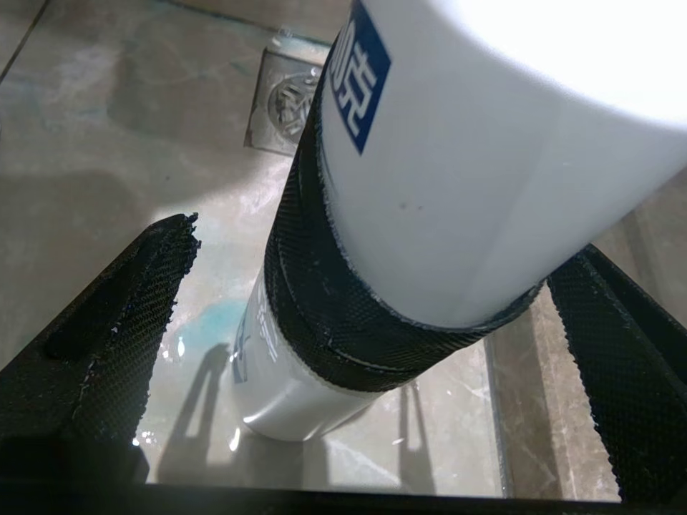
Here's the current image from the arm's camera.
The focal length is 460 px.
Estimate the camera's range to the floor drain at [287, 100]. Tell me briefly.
Close to 0.370m.

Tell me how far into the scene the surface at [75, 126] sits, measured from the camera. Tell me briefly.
About 0.306m.

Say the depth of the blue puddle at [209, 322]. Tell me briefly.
Somewhere near 0.263m.

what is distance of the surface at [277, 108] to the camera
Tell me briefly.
About 0.362m from the camera.

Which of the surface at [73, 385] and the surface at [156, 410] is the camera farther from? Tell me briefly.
Looks like the surface at [156, 410].

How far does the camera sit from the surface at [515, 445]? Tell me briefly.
It's about 0.262m away.

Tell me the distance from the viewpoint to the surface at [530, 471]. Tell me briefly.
It's about 0.252m away.

